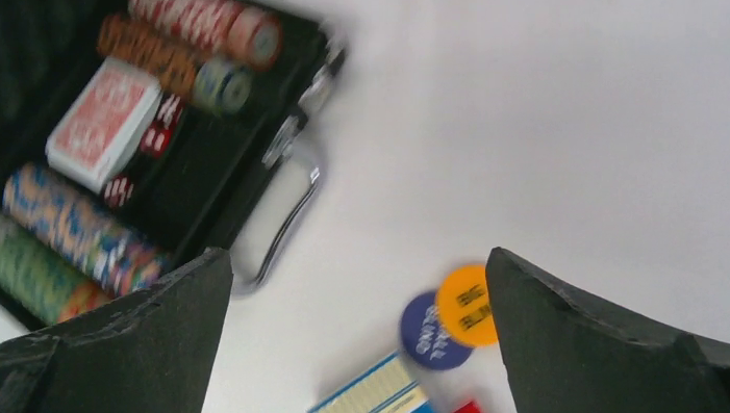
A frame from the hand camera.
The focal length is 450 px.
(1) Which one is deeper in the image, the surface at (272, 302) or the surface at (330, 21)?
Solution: surface at (330, 21)
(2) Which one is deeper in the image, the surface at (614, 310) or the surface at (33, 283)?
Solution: surface at (33, 283)
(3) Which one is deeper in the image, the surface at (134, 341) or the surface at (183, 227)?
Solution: surface at (183, 227)
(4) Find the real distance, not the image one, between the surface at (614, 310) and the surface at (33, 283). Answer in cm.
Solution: 35
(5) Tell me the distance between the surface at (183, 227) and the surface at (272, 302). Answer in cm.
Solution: 9
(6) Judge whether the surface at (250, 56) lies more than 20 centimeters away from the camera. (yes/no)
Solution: Yes
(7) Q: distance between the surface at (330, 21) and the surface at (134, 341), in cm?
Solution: 34
